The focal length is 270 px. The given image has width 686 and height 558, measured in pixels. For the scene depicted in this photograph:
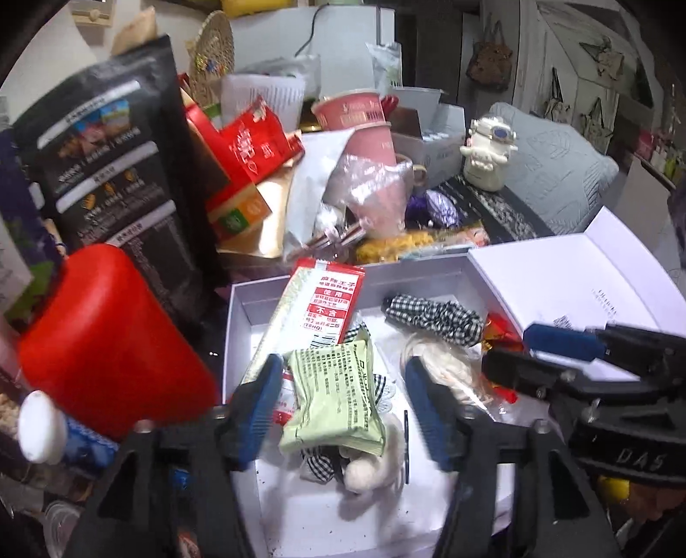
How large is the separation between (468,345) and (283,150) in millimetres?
269

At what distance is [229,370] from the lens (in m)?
0.163

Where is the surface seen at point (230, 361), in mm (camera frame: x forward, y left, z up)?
(167, 79, -57)

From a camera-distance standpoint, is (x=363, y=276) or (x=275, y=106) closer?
(x=363, y=276)

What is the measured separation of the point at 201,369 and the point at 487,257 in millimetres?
269

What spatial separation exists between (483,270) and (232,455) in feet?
0.771

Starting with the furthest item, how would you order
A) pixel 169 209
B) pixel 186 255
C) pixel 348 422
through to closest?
pixel 186 255 → pixel 169 209 → pixel 348 422

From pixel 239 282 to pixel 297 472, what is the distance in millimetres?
181

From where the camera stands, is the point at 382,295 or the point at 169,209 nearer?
the point at 169,209

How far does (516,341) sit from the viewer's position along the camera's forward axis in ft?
0.540

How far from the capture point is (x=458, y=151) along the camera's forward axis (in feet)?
1.549

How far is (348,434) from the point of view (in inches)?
4.46

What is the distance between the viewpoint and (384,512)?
13.0cm

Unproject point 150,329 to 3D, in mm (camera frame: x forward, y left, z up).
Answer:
(114, 104, -26)

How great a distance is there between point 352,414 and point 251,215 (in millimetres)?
170

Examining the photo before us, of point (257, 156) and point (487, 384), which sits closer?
point (487, 384)

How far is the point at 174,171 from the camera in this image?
0.513 feet

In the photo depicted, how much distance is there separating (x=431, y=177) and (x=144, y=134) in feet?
1.472

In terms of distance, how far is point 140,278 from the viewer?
116 millimetres

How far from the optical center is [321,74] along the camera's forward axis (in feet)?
1.069

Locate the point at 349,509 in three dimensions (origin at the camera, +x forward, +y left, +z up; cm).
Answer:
(13.3, -0.5, -15.9)

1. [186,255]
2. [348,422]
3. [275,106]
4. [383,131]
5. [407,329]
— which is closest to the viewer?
[348,422]

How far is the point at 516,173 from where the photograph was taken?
0.527m
